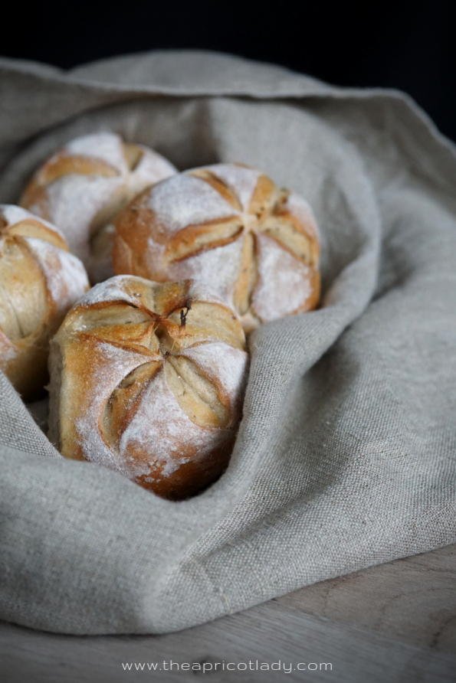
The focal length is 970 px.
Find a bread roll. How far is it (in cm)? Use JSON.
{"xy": [149, 383], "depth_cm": 37.4}
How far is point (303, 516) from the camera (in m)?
0.369
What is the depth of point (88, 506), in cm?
33.8
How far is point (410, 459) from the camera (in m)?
0.400
